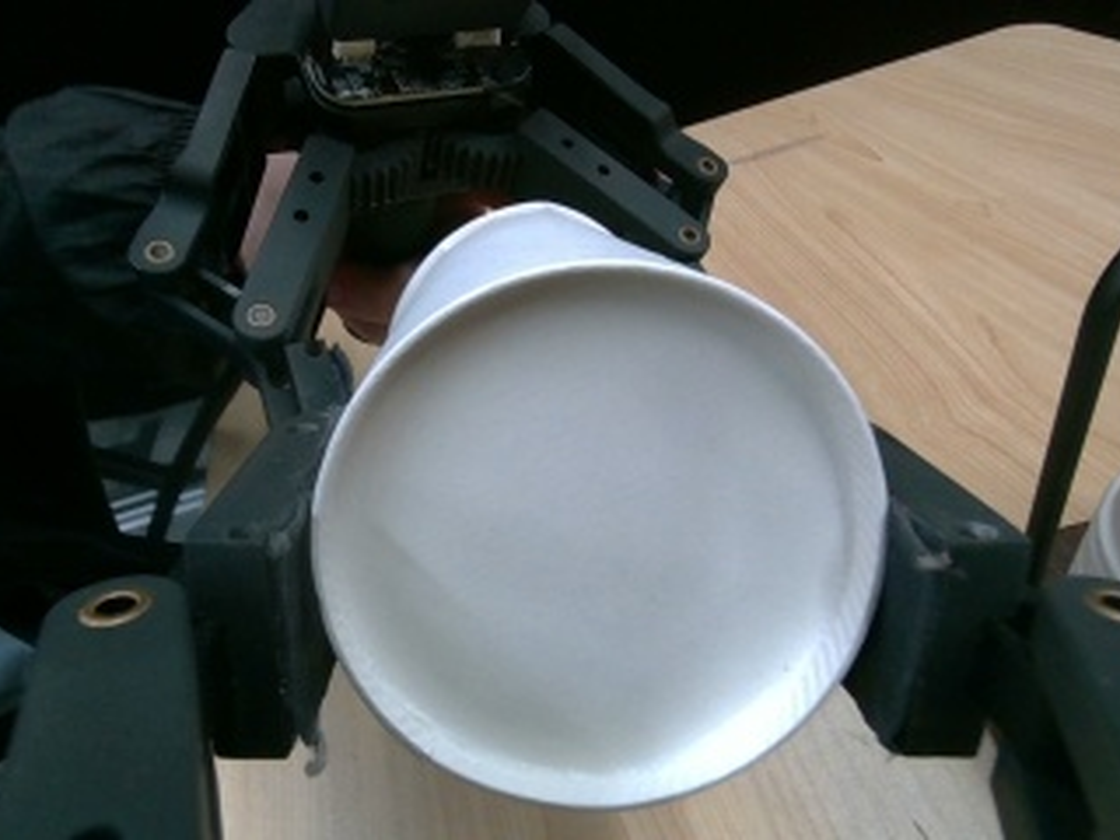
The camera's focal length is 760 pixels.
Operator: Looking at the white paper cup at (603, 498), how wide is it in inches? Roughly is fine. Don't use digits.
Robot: Two inches
